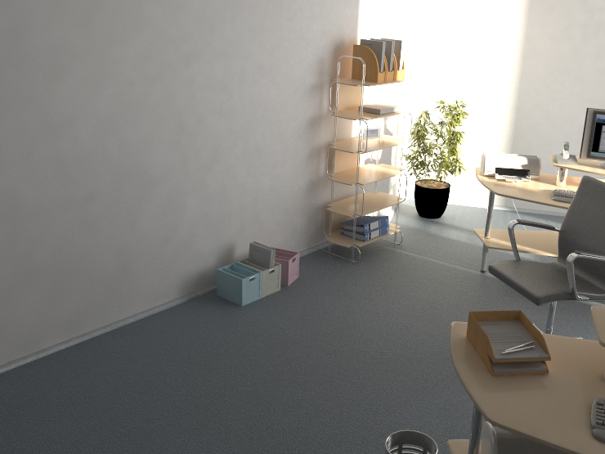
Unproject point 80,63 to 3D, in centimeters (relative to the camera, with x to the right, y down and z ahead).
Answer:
(-119, -88, 392)

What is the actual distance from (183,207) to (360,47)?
1813 millimetres

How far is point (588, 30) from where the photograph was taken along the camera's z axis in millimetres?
6345

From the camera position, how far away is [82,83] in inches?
156

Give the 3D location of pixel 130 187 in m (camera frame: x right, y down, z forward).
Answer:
(-1.02, -0.24, 4.37)

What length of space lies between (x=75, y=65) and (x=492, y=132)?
13.9 ft

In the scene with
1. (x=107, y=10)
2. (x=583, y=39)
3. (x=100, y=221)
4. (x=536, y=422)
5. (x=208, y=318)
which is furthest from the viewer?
(x=583, y=39)

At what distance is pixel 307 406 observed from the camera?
379 centimetres

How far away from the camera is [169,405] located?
3.77 meters

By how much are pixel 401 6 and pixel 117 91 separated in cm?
282

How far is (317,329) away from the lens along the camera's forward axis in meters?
4.59

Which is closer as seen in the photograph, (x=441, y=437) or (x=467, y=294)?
(x=441, y=437)

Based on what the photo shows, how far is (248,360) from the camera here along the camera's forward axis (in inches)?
166

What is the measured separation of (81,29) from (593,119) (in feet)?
11.4

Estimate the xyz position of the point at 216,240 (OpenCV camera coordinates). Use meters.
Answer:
(-0.59, 0.09, 5.02)

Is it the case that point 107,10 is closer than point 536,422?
No

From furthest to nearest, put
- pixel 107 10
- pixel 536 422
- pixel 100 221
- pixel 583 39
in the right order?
pixel 583 39
pixel 100 221
pixel 107 10
pixel 536 422

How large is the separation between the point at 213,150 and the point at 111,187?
0.79 m

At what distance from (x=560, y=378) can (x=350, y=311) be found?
223cm

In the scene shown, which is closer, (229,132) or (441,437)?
(441,437)

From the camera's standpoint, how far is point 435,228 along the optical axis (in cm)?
645

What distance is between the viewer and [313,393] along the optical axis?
391 cm

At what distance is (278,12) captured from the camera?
4901 mm
